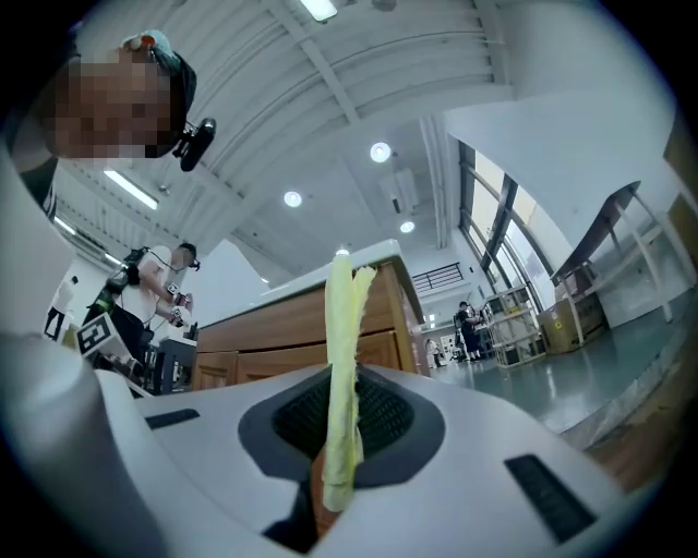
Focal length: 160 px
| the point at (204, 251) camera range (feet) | 9.0 |
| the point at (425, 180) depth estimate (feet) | 13.4 |
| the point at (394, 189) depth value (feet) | 13.9 |
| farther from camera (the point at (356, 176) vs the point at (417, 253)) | point at (417, 253) |
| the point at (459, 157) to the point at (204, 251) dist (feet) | 20.9 |
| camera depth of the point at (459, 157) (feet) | 10.2 |
